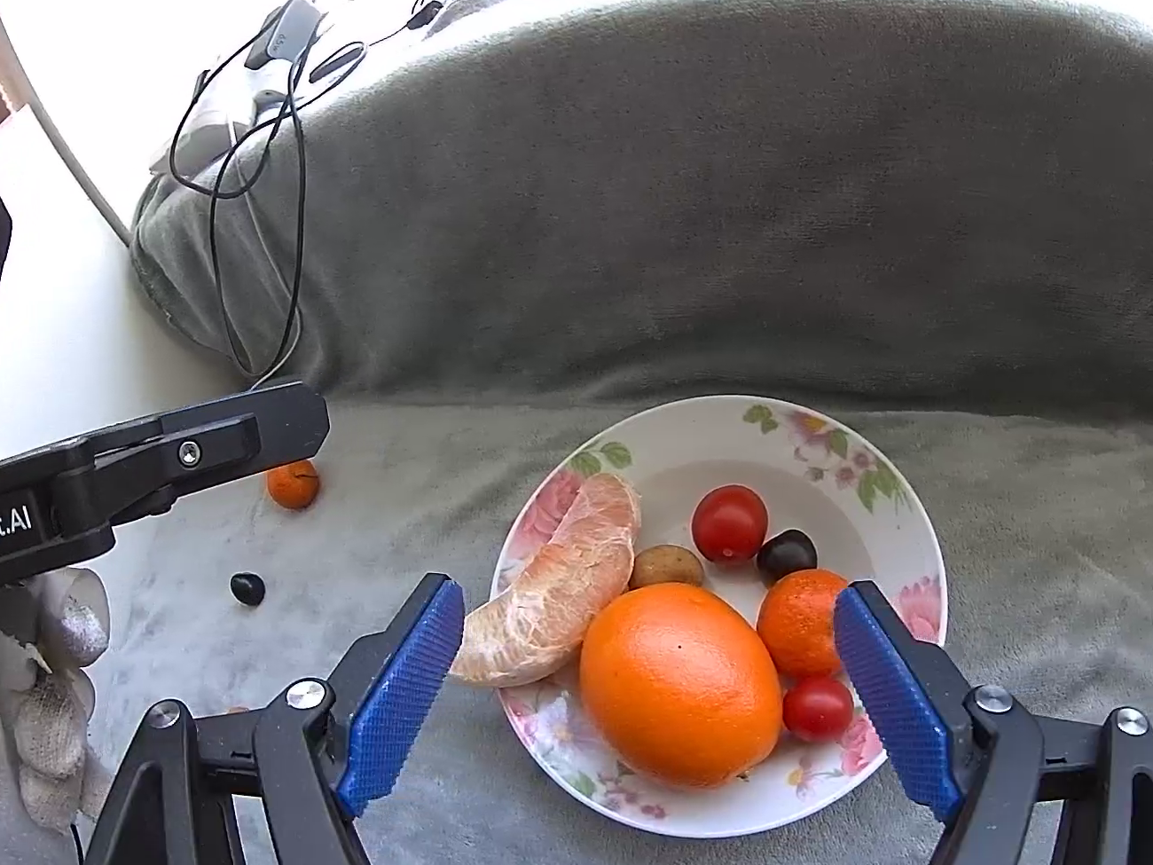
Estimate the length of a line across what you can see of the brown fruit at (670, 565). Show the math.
Physical span ~ 2.7 cm
Opposite edges: (633, 568), (701, 564)
Span in pixels = sqrt((701 - 633)**2 + (568 - 564)**2) = 68 px
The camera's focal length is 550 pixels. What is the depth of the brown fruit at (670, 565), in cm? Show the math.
Distance from the camera = focal length * physical span / span in pixels = 550 * 2.7 / 68 = 21.8 cm
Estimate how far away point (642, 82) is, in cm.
16.9
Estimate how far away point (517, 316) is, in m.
0.29
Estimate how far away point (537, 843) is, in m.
0.18
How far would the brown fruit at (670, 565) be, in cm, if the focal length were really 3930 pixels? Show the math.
Distance from the camera = focal length * physical span / span in pixels = 3930 * 2.7 / 68 = 156.0 cm
